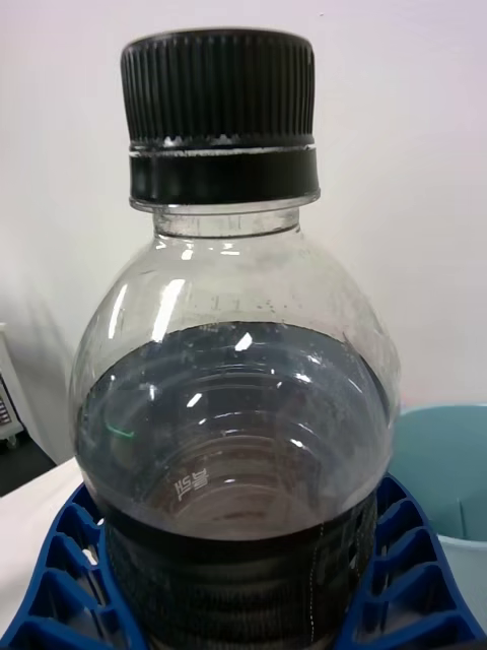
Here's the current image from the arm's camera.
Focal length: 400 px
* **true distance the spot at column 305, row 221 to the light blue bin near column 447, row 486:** 29.7 cm
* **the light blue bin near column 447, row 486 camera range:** 35.8 cm
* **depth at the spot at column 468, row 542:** 22.9 cm
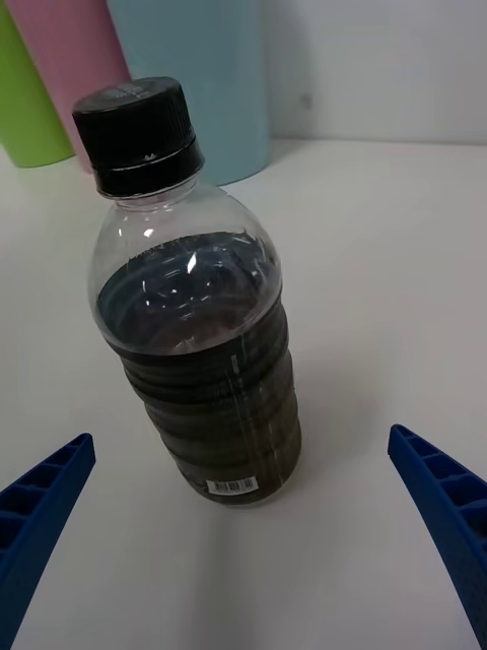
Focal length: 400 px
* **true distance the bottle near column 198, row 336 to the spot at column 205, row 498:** 11.8 cm
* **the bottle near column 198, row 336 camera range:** 12.2 cm
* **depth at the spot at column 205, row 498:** 20.4 cm
